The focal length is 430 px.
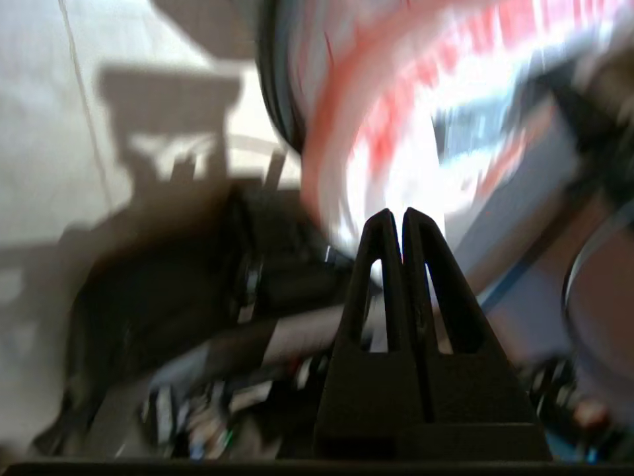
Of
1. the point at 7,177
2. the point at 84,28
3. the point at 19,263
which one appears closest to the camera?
the point at 84,28

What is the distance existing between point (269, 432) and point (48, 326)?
0.430 metres

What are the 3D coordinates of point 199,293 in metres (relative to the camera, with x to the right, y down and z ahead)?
(-0.133, 0.064, 0.507)

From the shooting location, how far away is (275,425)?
499 millimetres

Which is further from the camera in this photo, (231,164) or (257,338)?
(231,164)

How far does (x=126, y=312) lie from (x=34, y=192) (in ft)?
0.565

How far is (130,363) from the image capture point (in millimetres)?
483

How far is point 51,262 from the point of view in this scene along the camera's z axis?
2.022ft

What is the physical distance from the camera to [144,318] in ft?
1.708

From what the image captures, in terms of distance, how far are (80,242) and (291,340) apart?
0.325 m

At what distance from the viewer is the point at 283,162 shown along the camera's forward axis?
64.1cm

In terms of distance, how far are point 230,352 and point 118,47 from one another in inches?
12.93

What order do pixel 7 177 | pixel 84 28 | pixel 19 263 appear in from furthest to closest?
pixel 19 263, pixel 7 177, pixel 84 28

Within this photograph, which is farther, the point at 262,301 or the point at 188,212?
the point at 188,212

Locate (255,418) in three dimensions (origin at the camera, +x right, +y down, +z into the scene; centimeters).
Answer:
(-7.1, 21.2, 51.2)

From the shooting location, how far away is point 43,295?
657 mm

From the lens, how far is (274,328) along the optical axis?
48.9 centimetres

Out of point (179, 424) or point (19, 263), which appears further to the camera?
point (19, 263)

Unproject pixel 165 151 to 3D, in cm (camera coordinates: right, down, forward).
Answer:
(-18.5, -10.7, 55.1)

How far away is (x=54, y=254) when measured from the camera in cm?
60.8

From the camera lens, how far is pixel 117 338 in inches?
20.54

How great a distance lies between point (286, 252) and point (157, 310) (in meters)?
0.171

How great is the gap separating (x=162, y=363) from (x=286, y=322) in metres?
0.134
